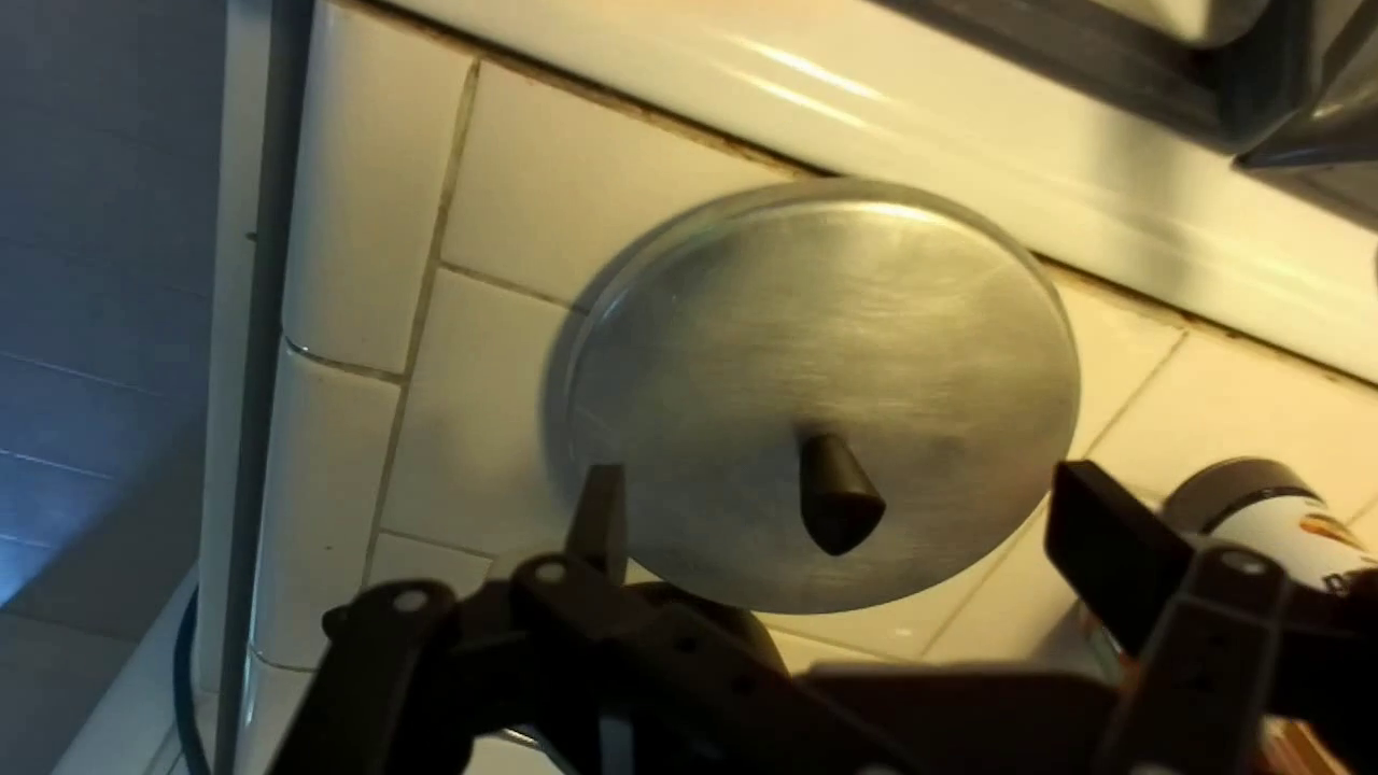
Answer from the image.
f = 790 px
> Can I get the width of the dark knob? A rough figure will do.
19 mm.
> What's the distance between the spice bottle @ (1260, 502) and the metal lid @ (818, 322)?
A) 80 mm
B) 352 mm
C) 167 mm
C
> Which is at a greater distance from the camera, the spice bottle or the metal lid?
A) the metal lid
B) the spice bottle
B
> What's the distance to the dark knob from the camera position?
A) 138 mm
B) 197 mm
B
